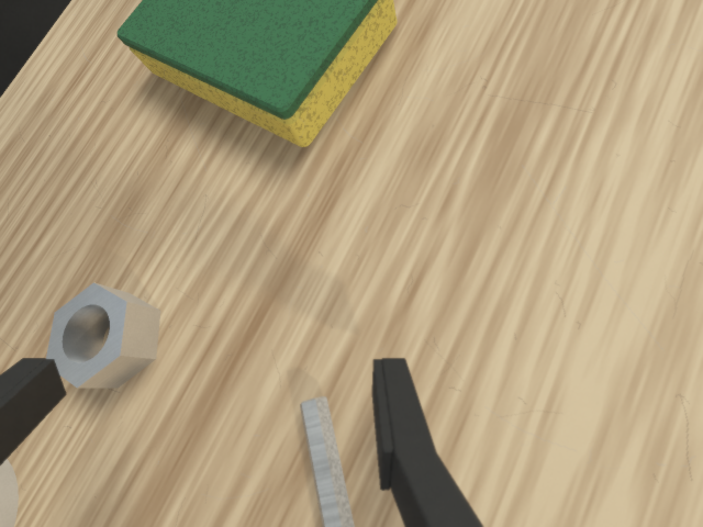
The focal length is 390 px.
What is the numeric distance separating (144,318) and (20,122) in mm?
161

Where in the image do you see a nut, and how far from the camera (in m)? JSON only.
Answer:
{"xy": [88, 334], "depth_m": 0.148}

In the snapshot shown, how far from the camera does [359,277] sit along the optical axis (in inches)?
5.28

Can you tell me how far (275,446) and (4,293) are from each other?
0.150 m

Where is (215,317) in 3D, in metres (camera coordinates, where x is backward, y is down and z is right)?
(-0.144, 0.020, -0.050)

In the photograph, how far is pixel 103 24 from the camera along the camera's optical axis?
221 millimetres

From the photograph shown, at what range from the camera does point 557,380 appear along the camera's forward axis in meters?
0.109

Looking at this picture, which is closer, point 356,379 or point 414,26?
point 356,379

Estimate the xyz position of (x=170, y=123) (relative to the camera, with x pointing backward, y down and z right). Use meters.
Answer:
(-0.182, -0.066, -0.085)

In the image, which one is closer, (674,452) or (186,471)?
(674,452)

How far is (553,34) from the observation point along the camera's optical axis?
0.469 ft

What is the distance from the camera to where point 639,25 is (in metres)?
0.135

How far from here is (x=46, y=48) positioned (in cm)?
22.9

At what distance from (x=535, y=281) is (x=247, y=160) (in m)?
0.120

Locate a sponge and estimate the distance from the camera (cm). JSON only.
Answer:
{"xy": [263, 54], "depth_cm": 14.5}

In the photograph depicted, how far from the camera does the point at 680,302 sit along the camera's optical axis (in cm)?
10.7

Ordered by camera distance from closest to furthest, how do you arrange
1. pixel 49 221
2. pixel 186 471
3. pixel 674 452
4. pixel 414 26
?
pixel 674 452
pixel 186 471
pixel 414 26
pixel 49 221

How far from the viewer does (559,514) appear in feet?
0.328

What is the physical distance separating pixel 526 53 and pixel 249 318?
141mm
